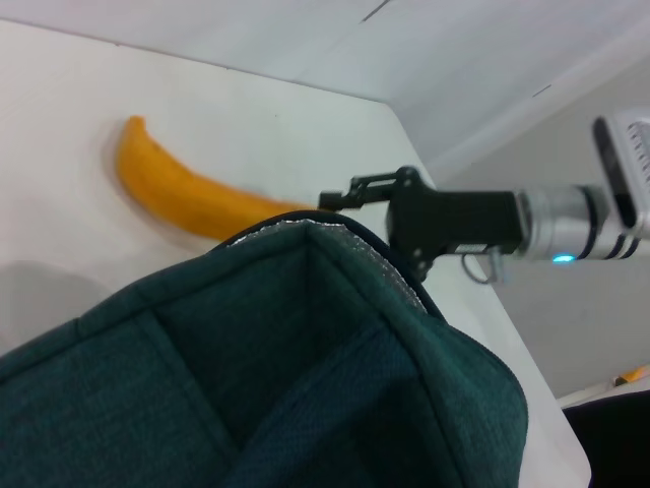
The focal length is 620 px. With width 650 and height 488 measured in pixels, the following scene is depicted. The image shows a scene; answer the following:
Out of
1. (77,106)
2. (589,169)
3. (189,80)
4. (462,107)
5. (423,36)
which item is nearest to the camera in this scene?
(77,106)

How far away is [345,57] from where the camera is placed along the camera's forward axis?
65.8cm

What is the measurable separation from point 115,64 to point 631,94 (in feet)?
3.539

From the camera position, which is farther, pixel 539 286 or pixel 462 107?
pixel 539 286

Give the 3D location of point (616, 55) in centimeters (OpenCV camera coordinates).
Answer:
(52.4, -33.6, 109.7)

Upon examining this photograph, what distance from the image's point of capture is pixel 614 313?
4.226 feet

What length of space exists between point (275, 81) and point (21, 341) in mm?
414

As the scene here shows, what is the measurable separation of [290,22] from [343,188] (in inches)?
6.79

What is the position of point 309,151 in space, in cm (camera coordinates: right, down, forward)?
(-0.9, -9.5, 62.1)

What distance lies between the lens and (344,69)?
0.687m

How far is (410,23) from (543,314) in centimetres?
87.7

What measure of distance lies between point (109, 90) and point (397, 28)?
0.337 meters

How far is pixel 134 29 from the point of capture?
46.0 cm

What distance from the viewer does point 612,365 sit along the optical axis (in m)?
1.329

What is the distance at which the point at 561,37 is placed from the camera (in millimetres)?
889

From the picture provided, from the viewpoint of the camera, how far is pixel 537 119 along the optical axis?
1.262 m

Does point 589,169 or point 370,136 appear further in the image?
point 589,169

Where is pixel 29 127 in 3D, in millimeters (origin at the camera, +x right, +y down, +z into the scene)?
(-167, -69, 363)

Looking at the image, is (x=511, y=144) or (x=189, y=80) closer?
(x=189, y=80)

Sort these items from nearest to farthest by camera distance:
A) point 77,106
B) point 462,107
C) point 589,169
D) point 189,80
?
point 77,106 → point 189,80 → point 462,107 → point 589,169

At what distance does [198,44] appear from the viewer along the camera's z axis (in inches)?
20.31

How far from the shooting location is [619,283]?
126.7 cm

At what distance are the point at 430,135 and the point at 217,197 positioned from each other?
2.379 feet
